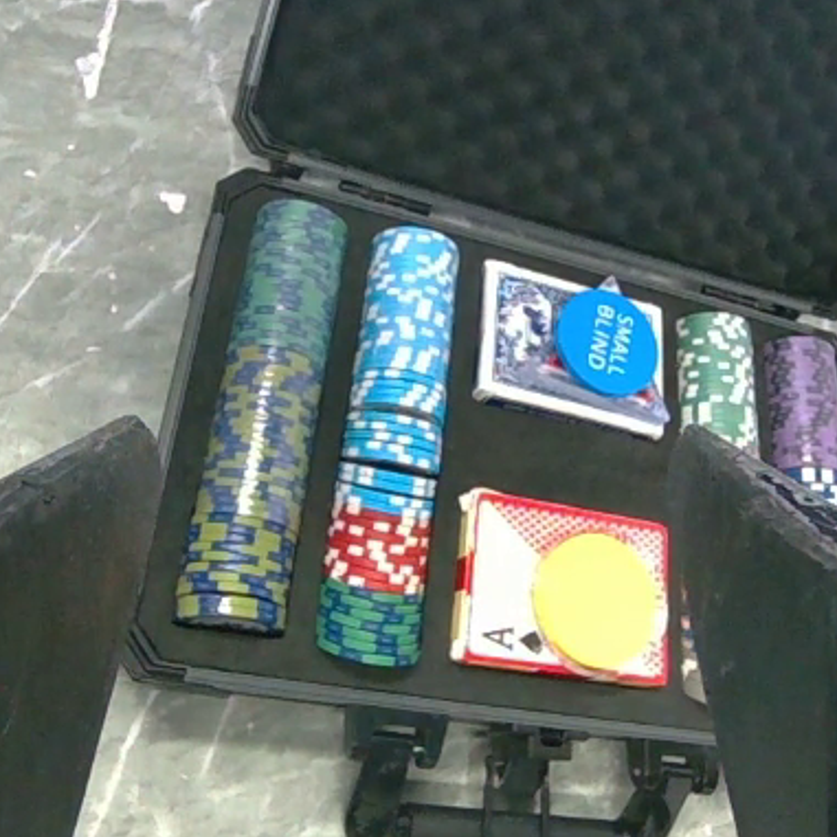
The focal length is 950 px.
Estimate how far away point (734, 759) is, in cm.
11.5
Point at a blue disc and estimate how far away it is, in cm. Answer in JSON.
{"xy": [605, 332], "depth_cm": 41.4}
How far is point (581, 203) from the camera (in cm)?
46.6
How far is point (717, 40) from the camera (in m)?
0.462
